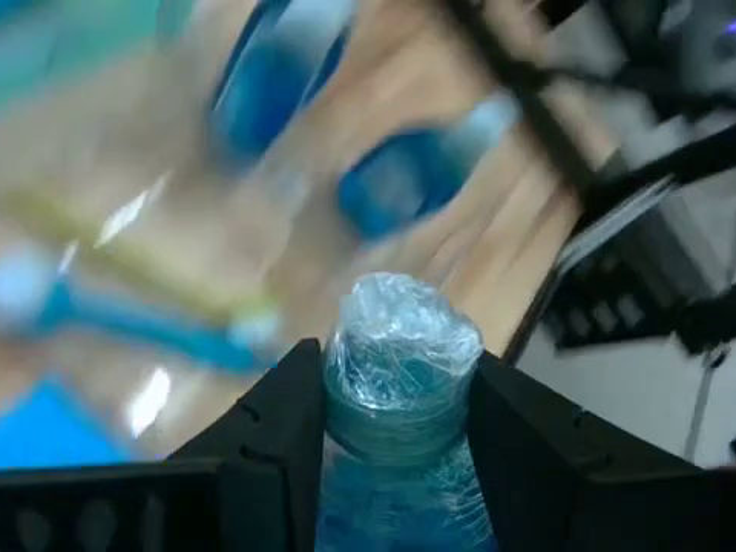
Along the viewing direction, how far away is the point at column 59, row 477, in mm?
35
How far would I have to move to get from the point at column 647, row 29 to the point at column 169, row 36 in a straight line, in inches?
26.9
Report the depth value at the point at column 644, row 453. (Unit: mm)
63
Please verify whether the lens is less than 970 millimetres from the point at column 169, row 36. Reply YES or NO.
YES.
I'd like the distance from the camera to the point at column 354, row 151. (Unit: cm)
47.2
